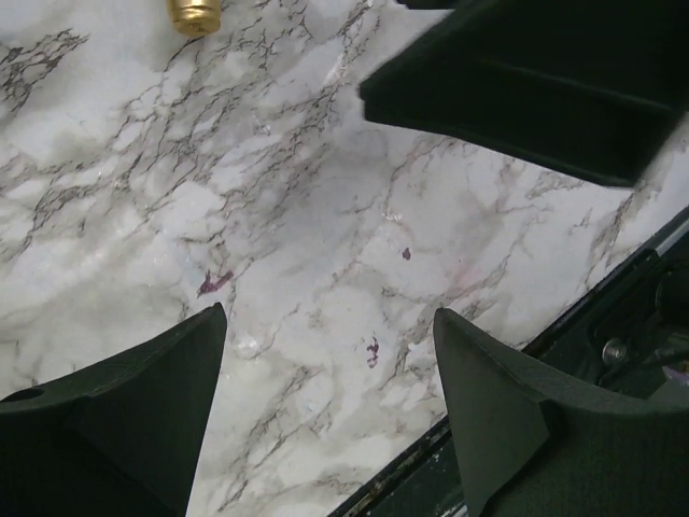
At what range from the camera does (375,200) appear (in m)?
0.32

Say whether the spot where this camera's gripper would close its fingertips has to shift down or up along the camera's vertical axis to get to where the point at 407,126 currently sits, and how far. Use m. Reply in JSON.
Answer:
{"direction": "up", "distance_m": 0.060}

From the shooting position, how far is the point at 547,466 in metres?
0.07

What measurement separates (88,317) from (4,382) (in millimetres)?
63

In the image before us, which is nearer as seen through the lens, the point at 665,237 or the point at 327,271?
the point at 327,271

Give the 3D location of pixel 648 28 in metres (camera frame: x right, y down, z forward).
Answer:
(0.066, -0.052, 0.092)

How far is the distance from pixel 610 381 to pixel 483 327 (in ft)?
0.52

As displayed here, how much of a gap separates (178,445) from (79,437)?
4.3 centimetres

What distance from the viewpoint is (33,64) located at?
249mm

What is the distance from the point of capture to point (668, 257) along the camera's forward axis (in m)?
0.42

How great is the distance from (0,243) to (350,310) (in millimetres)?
231

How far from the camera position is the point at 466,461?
11.2 cm

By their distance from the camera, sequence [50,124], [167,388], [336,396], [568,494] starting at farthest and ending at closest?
[336,396], [50,124], [167,388], [568,494]

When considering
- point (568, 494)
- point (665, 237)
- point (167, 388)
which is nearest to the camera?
point (568, 494)

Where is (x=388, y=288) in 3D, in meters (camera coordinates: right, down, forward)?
(0.032, 0.019, 0.335)

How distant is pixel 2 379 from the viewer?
0.866ft

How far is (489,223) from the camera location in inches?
13.97

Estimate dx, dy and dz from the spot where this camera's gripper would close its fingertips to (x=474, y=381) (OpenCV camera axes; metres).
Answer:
(0.038, 0.010, -0.045)

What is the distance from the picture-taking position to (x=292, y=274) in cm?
31.1

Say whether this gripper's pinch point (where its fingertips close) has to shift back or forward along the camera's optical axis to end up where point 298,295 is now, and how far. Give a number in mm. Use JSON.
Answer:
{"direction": "forward", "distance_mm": 165}

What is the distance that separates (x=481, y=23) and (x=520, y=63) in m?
0.01

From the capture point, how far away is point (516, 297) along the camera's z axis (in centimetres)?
37.2

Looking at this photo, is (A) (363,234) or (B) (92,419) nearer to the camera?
(B) (92,419)

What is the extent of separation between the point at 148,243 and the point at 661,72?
27.7cm

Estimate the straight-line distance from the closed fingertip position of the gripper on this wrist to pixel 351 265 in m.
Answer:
0.17

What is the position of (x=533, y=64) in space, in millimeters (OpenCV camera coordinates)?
(46, -49, 103)

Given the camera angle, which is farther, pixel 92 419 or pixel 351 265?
pixel 351 265
